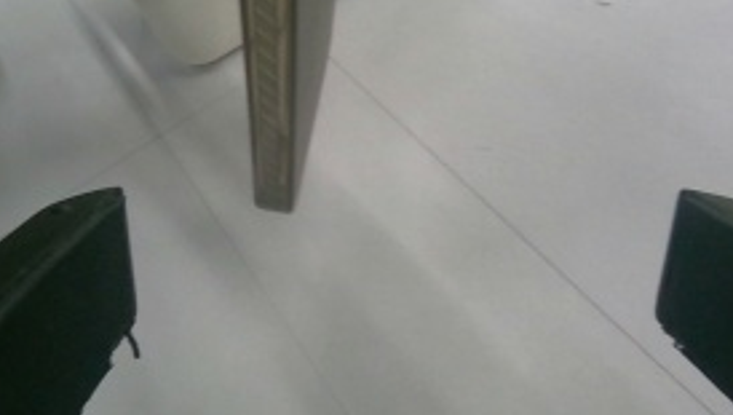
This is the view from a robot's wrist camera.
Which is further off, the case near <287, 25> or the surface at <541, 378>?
the surface at <541, 378>
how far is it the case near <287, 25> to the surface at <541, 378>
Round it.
6 inches
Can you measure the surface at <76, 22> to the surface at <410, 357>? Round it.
11 inches
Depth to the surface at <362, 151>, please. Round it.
10 inches
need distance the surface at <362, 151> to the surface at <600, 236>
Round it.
4 inches
